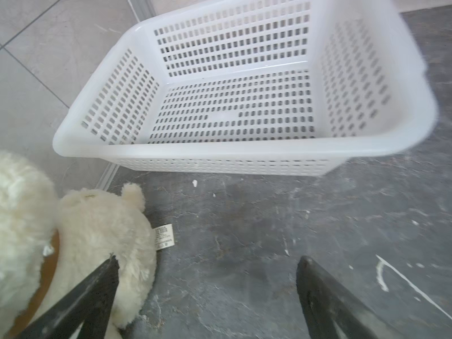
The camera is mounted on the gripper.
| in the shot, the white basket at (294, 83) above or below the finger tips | Above |
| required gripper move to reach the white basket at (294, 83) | Right by 13 centimetres / up by 6 centimetres / forward by 25 centimetres |
